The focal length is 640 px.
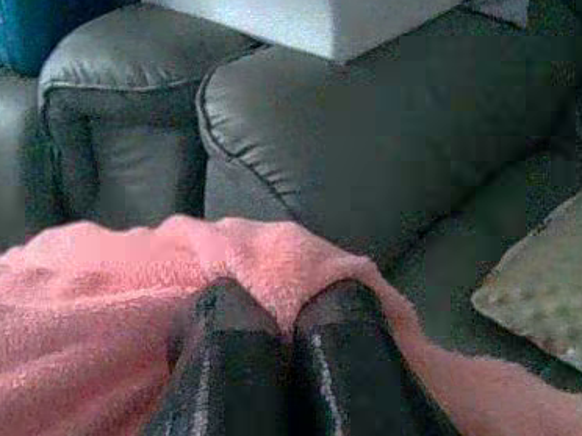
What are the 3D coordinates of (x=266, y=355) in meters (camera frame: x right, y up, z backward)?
(-0.003, -0.016, -0.072)

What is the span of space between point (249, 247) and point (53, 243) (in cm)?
6.5

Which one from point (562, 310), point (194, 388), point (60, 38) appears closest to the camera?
point (194, 388)

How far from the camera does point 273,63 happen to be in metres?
0.655

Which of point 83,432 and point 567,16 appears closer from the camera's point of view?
point 83,432

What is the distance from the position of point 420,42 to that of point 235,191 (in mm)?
280

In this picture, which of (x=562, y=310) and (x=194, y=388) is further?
(x=562, y=310)

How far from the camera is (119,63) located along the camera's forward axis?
2.240 feet

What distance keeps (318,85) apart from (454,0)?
27.5cm

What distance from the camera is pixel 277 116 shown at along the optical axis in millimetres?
599

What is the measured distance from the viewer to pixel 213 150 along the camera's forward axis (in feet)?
2.007

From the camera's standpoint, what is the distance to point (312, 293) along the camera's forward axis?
0.307 feet

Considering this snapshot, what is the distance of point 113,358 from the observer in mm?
99

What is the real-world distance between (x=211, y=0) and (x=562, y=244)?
443 mm

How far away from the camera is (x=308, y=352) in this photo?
0.246ft

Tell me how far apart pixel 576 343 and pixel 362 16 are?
0.355 meters

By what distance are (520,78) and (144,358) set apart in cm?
80.4

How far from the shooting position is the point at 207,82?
2.111ft

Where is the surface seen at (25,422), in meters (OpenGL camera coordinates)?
(-0.038, -0.030, -0.088)

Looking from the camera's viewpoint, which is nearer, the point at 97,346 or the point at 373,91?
the point at 97,346

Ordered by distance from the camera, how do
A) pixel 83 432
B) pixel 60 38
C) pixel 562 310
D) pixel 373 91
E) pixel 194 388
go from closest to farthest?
pixel 194 388 < pixel 83 432 < pixel 562 310 < pixel 373 91 < pixel 60 38

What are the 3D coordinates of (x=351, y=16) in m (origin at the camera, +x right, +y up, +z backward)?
(0.056, 0.191, -0.633)

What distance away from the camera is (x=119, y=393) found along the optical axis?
0.096 metres
